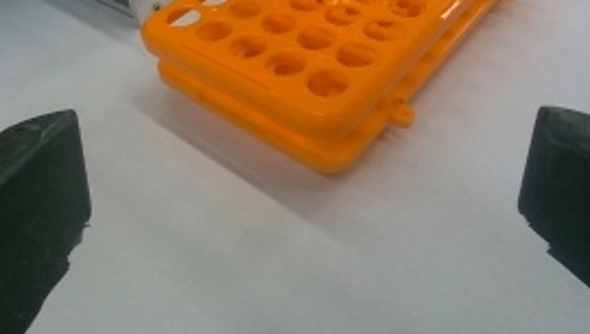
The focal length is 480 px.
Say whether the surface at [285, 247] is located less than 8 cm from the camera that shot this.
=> no
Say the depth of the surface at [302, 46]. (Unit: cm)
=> 22.4
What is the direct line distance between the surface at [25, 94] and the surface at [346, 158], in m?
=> 0.200
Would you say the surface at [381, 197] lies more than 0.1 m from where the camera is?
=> yes
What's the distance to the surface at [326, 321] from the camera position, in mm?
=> 186
